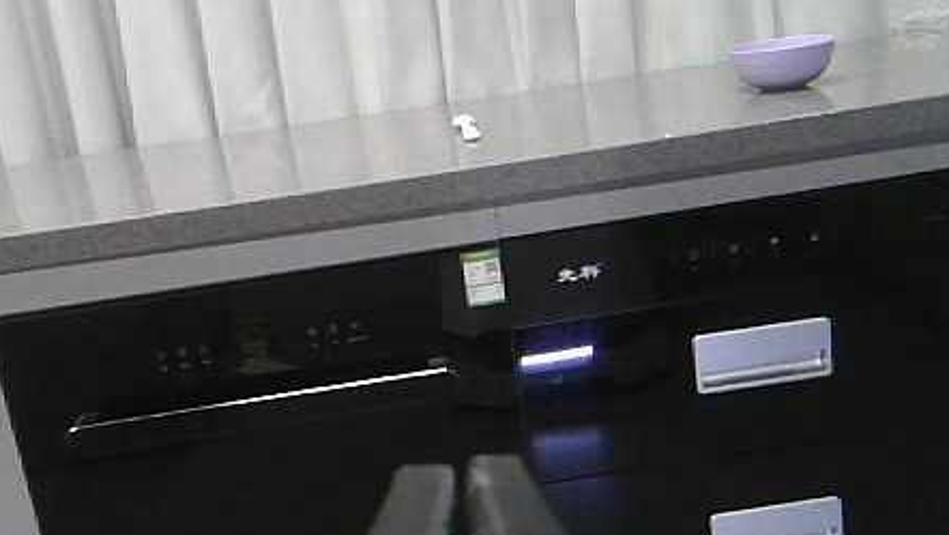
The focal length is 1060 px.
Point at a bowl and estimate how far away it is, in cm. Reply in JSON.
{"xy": [780, 63], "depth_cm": 132.3}
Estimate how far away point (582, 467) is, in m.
1.283
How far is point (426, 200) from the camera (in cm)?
117.6
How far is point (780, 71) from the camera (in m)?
1.329
